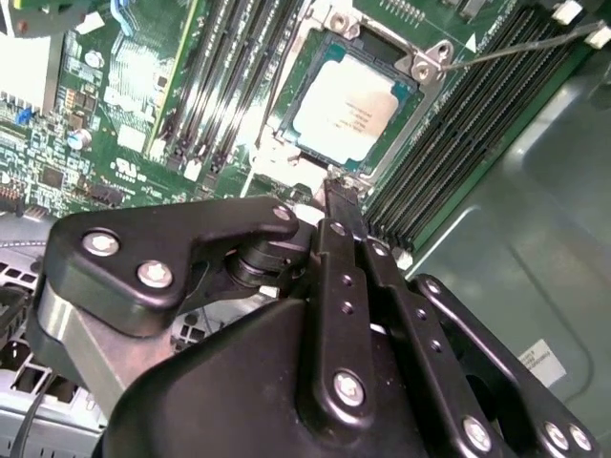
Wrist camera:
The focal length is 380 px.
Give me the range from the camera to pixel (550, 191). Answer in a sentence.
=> I'd estimate 17.5 centimetres.
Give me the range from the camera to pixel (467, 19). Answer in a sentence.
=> I'd say 17.2 centimetres.
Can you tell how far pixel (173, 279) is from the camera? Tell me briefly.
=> 7.2 centimetres or so.
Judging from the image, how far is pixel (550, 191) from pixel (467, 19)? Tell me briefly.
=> Best guess: 8.8 centimetres.
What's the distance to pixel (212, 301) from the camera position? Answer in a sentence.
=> I'd say 10.5 centimetres.
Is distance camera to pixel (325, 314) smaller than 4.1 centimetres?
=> no
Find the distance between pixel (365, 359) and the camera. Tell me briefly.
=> Roughly 7.1 centimetres.
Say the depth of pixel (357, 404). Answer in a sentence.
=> Its depth is about 6.1 centimetres.
